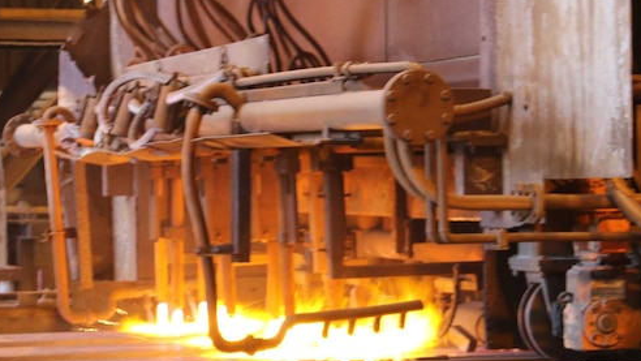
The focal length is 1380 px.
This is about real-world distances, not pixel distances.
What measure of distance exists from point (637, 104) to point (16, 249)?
14.0m

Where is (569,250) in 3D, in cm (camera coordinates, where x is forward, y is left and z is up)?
(522, -95, -27)

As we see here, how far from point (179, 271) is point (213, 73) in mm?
2108

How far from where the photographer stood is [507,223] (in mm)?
4957

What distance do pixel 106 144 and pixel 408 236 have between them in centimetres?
177

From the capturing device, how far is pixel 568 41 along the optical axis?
4.74 metres

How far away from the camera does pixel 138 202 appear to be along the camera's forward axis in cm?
839

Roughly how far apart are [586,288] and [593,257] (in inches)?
4.6

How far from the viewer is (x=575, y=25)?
15.5ft

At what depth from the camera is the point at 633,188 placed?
4.90 m

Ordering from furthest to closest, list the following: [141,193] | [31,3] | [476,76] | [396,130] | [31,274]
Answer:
1. [31,3]
2. [31,274]
3. [141,193]
4. [476,76]
5. [396,130]

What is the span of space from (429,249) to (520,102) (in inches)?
67.4

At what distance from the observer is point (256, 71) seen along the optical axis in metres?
5.86

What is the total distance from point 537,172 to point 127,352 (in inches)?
87.9

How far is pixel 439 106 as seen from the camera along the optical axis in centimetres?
462

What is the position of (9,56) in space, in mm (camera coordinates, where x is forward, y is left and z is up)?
(23320, 5248, 2090)

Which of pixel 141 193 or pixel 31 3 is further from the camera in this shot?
pixel 31 3

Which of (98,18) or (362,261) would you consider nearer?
(362,261)

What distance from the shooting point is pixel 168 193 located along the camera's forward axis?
26.2ft

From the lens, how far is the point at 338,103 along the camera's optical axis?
4974 mm

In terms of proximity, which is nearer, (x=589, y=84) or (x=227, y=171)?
(x=589, y=84)

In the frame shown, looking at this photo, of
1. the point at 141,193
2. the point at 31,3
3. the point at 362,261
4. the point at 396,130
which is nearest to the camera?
the point at 396,130

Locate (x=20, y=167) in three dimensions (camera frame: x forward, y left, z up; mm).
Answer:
(17188, 3744, 162)
